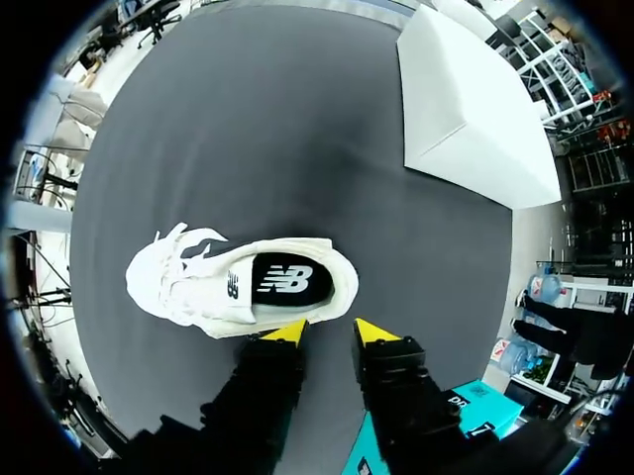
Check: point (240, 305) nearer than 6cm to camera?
No
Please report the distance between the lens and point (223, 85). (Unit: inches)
Point (223, 85) sits about 9.3in away.
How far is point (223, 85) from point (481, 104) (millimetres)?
My estimate is 379mm.
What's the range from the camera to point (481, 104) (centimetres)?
About 15.2cm.
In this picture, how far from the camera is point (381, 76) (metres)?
About 0.286m from the camera.
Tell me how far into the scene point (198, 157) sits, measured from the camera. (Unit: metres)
0.231m, roughly.
